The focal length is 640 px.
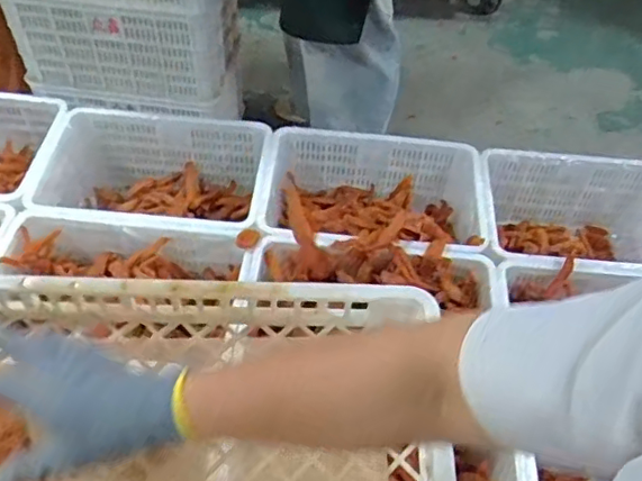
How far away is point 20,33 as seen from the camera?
62.68 inches

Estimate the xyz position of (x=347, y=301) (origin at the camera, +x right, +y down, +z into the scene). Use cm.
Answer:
(2.6, 6.0, 62.5)

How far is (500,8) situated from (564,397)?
2.27 m

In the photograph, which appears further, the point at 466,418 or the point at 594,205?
the point at 594,205

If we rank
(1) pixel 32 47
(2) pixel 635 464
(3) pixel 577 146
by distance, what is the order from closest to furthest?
(2) pixel 635 464
(1) pixel 32 47
(3) pixel 577 146

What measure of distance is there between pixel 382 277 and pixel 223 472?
2.783ft

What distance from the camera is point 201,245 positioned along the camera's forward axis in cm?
146.2

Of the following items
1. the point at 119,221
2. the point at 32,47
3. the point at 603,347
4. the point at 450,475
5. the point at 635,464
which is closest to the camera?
the point at 635,464

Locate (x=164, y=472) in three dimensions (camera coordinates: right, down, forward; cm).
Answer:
(-13.5, 20.1, 55.8)

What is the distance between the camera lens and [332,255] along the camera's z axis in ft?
4.63

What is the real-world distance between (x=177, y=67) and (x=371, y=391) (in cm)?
134.8

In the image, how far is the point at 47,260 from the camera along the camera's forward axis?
4.784 feet

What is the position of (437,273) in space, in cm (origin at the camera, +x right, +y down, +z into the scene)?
(25.5, 7.2, 139.2)

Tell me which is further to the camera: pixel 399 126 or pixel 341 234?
pixel 399 126

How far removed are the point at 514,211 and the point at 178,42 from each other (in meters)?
0.98

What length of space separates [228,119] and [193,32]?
0.23m

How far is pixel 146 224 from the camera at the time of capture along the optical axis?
1.43 metres

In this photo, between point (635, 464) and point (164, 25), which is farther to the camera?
point (164, 25)

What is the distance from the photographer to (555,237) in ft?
5.02

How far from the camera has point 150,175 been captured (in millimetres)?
1793

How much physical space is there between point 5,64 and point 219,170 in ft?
2.09

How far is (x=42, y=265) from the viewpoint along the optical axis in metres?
1.45

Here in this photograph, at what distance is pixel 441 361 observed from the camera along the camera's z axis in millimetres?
409
